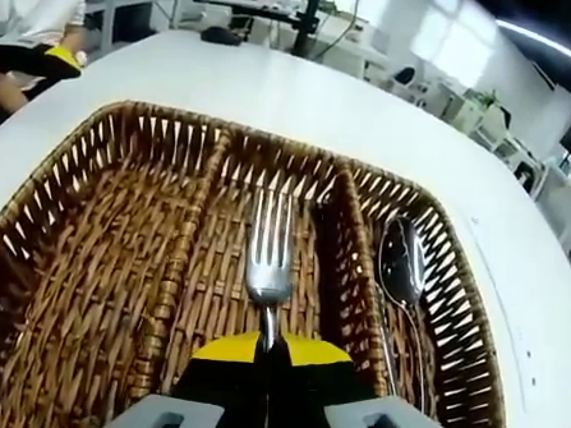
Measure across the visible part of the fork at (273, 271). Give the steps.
Physical span ≈ 2.4 cm
Edges: (247, 271), (289, 271)
Apparent span = 289 - 247 = 42 px
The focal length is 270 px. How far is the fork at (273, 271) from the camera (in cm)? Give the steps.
Distance from the camera = focal length × physical span / apparent span = 270 × 2.4 / 42 = 15.4 cm
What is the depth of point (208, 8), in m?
2.446
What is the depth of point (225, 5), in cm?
55.0
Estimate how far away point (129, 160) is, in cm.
18.2
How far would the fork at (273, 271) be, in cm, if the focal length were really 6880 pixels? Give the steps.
Distance from the camera = focal length × physical span / apparent span = 6880 × 2.4 / 42 = 393.1 cm
